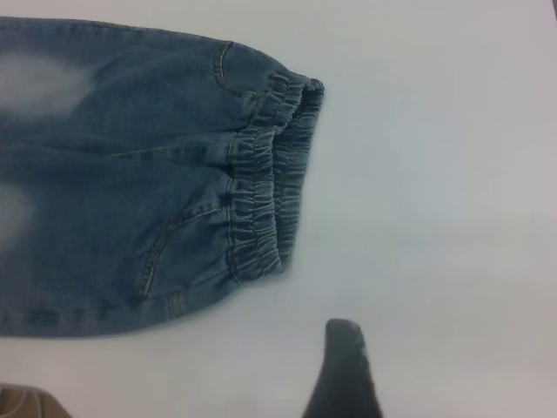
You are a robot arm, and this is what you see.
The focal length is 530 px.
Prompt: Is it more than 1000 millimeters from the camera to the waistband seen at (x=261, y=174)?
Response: No.

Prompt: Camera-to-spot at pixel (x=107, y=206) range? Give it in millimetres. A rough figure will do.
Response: Roughly 495 millimeters.

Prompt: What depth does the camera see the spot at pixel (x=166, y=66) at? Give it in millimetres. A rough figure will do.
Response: Roughly 571 millimeters.

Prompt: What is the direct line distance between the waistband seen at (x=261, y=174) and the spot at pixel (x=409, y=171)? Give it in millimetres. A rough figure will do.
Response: Roughly 135 millimeters.

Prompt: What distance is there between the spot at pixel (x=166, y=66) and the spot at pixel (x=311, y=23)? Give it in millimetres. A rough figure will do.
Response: Roughly 172 millimeters.

